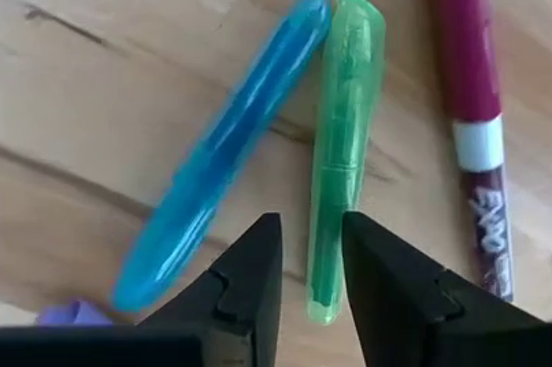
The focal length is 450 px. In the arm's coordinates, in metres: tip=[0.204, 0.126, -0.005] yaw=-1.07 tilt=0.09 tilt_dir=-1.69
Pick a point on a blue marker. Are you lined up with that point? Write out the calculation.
Blue marker: at (226, 154)
Spot straight below the gripper: (310, 214)
Gap right in the image: about -0.022 m
Gap up in the image: about 0.018 m
Image right, in the arm's axes = (cos(yaw), sin(yaw)) = (cos(-1.07), sin(-1.07)) = (0.480, -0.877)
Image up, in the arm's axes = (-sin(yaw), cos(yaw)) = (0.877, 0.480)
Move = gap right * image right + gap up * image up = -0.022 * (0.480, -0.877) + 0.018 * (0.877, 0.480) = (0.005, 0.028) m
Target = tip + move = (0.204, 0.126) + (0.005, 0.028) = (0.209, 0.154) m
Distance to move = sqrt(0.005^2 + 0.028^2) = 0.028 m
Lined up (within 0.02 m)? 0.028 >= 0.02, so no
